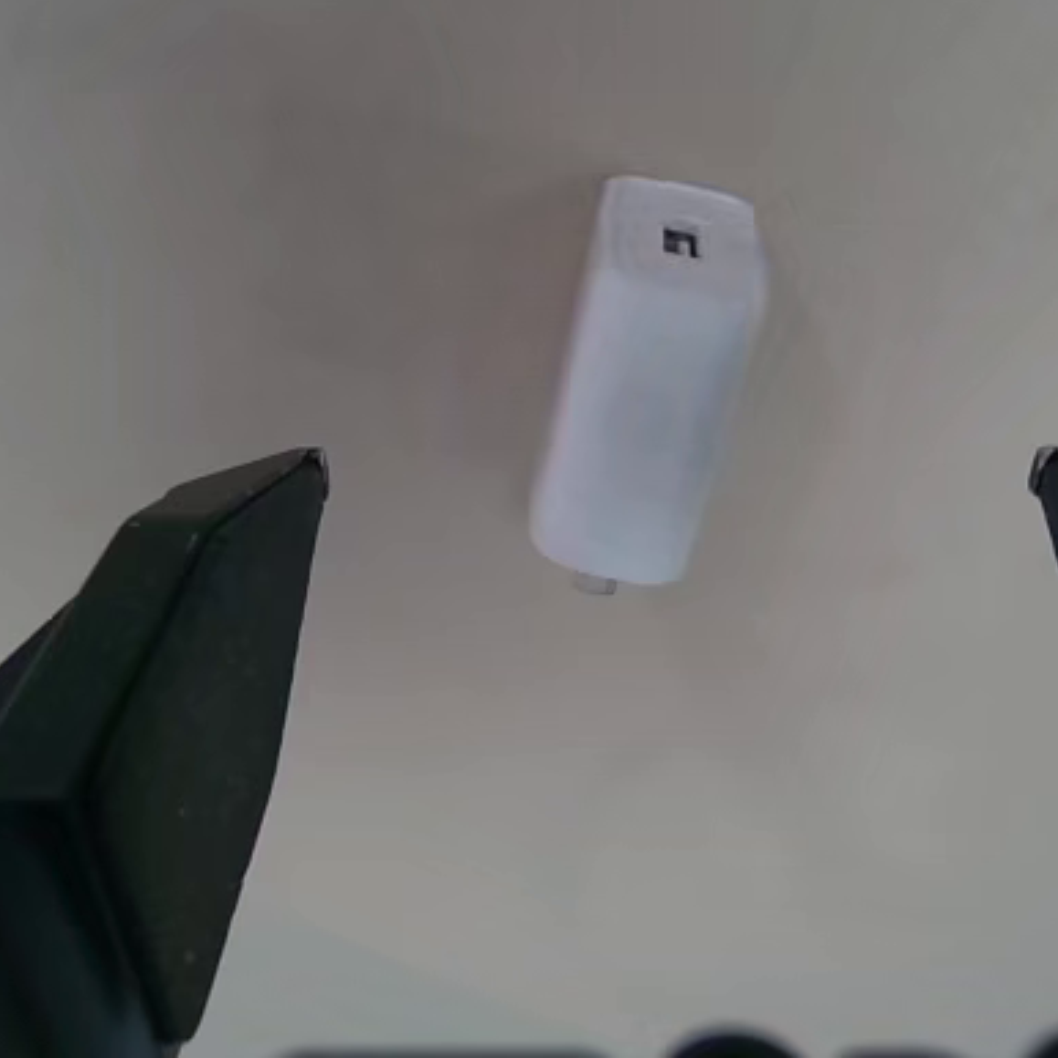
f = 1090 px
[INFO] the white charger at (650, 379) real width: 2 centimeters
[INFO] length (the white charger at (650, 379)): 6 centimeters
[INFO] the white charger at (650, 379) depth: 14 centimeters
